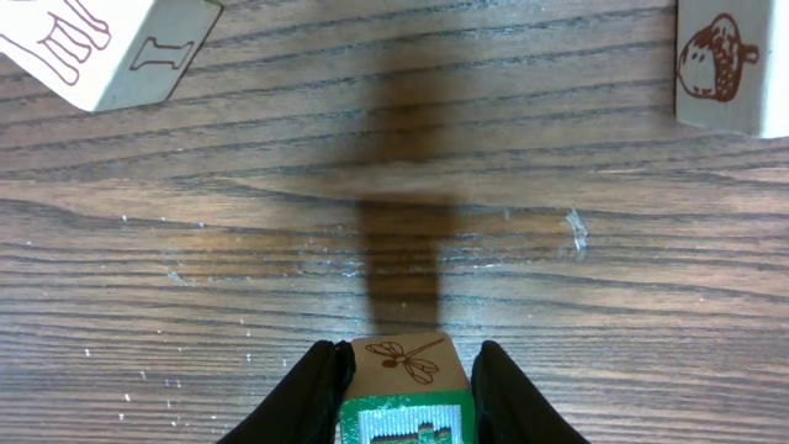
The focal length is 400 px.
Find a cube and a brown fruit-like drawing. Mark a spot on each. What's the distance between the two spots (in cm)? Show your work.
Cube: pixel (105, 49), depth ≈ 7.7 cm
Brown fruit-like drawing: pixel (716, 54), depth ≈ 8.7 cm
Difference across the image ≈ 12.7 cm
Depth difference = 8.7 − 7.7 = 1.0 cm
Distance = √(difference across the image² + depth difference²) = √(12.7² + 1.0²) = 12.7 cm
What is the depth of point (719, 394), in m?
0.14
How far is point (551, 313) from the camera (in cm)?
13.0
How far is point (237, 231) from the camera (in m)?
0.12
